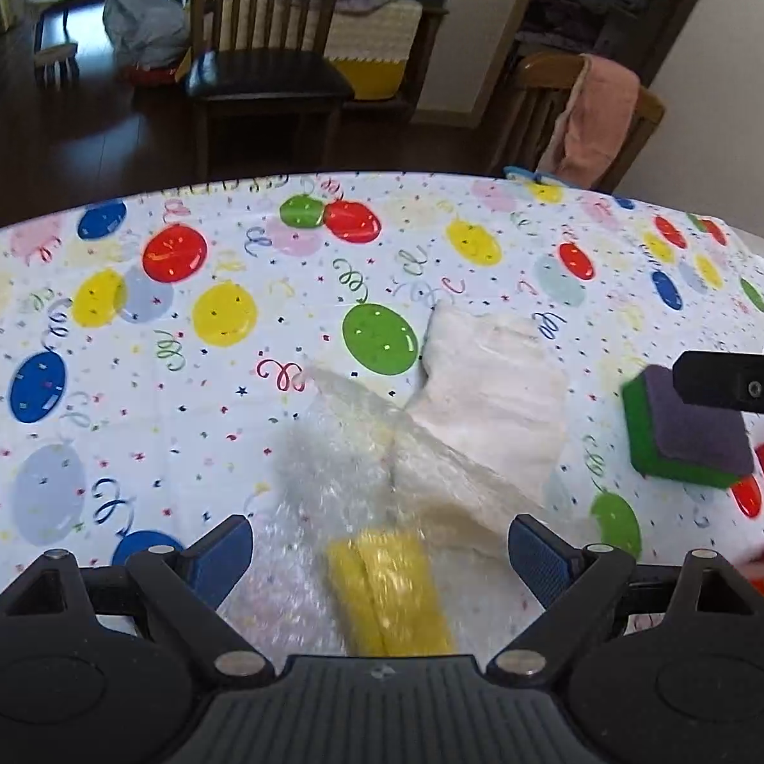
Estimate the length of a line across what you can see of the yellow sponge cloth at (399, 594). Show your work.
Physical size ≈ 4.1 cm
Edge pixels: (343, 611), (434, 584)
Size in the image = sqrt((434 - 343)^2 + (611 - 584)^2) = 95 px
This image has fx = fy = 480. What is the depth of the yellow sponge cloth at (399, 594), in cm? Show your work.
Depth = focal length * physical size / size in the image = 480 * 4.1 / 95 = 20.7 cm
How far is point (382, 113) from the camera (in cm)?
176.4
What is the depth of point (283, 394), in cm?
25.4
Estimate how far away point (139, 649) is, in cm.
5.7
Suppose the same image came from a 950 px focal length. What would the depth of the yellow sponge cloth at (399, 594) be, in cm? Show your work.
Depth = focal length * physical size / size in the image = 950 * 4.1 / 95 = 41.0 cm
